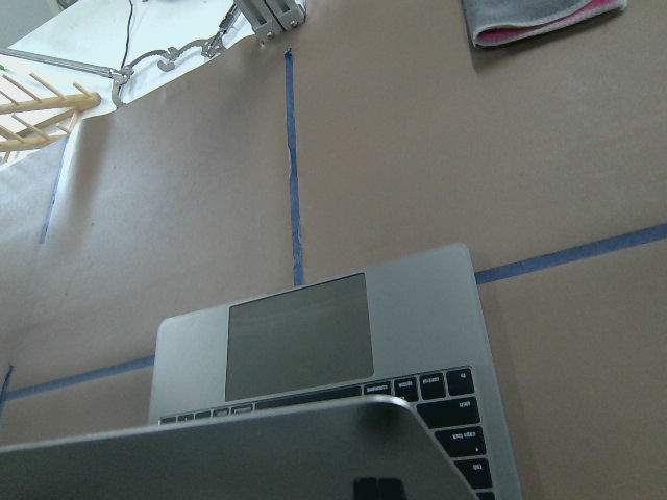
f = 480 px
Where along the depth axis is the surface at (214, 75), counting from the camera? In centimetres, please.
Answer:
63.6 centimetres
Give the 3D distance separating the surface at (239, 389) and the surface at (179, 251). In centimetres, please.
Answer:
18.7 centimetres
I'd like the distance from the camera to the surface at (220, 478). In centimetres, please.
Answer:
17.3 centimetres
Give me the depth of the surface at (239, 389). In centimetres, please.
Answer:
40.3 centimetres
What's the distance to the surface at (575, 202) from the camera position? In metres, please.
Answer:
0.348 metres
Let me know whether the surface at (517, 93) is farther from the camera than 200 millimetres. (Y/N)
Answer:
Y
